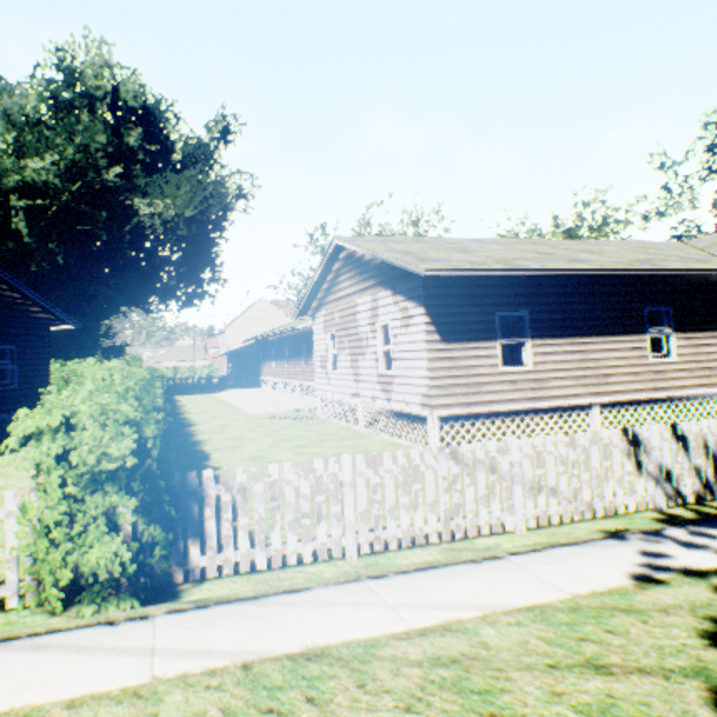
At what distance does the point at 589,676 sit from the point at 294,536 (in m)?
3.43

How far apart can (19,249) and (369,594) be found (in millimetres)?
37355

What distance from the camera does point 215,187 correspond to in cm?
3809

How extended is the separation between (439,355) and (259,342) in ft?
122

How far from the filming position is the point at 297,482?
22.1ft

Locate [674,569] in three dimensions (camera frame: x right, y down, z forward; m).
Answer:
(3.37, 2.25, 6.32)

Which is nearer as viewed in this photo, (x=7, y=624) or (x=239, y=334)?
(x=7, y=624)

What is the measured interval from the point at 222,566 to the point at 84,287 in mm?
40680

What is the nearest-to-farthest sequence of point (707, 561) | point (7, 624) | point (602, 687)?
point (602, 687) < point (7, 624) < point (707, 561)

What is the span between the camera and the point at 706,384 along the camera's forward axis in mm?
17203

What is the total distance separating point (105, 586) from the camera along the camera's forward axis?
5.32 meters

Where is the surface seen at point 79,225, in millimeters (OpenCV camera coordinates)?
(-18729, -8890, 33497)

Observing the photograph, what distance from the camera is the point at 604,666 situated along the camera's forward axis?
14.7 feet

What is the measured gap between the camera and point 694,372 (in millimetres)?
17051

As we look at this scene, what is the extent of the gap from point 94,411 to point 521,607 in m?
4.58

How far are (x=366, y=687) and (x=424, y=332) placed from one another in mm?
10347

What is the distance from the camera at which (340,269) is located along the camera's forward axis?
19.5 meters

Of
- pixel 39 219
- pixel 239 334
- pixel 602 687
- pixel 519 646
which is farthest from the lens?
pixel 239 334

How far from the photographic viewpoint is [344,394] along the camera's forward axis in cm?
1990

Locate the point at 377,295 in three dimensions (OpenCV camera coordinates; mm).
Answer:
(531, -1976, 16538)

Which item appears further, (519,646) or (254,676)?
(519,646)

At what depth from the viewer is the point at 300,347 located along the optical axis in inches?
1393

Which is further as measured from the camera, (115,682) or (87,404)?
(87,404)
